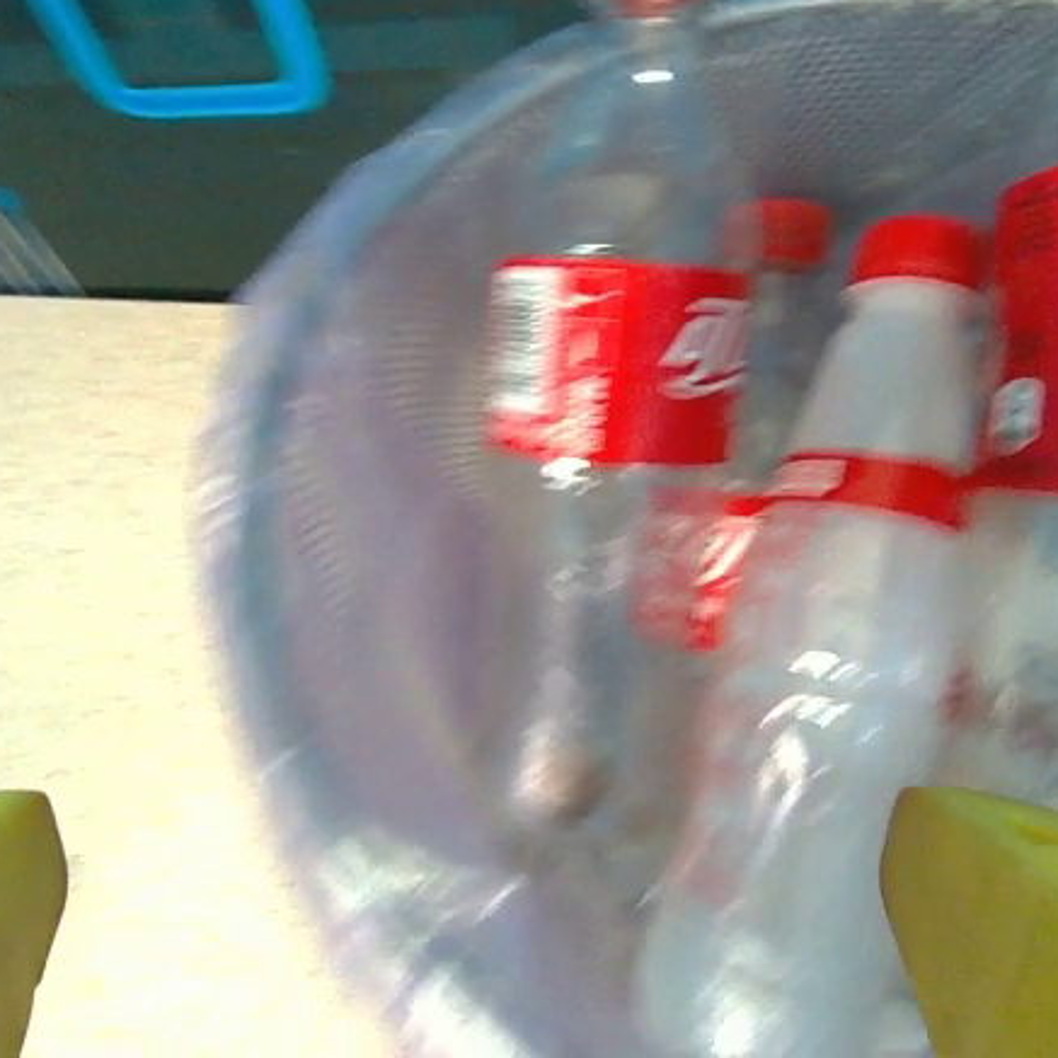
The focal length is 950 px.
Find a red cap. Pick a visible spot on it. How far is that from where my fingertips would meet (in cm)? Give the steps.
Where the fingertips would meet: at (470, 838), depth ~ 9.3 cm
Red cap: at (906, 245), depth ~ 22.6 cm
Ahead = object depth - fingertip depth = 22.6 - 9.3 = 13.3 cm
Right of the fingertips ~ 10.7 cm
Down from the fingertips ~ -9.3 cm
Total distance = sqrt(ahead**2 + right**2 + down**2) = sqrt(13.3**2 + 10.7**2 + (-9.3)**2) = 19.4 cm
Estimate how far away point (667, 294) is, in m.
0.21
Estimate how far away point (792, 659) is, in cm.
21.4
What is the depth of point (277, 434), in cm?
19.8
